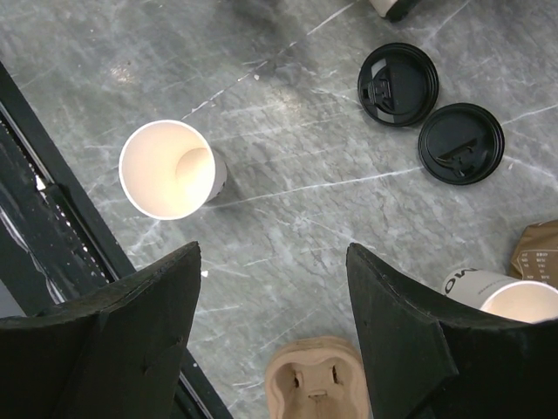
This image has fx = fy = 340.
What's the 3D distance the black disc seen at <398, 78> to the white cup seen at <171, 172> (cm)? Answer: 28.3 centimetres
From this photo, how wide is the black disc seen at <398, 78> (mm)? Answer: 89 millimetres
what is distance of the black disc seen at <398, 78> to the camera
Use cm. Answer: 39.0 centimetres
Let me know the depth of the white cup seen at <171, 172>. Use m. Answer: 0.401 metres
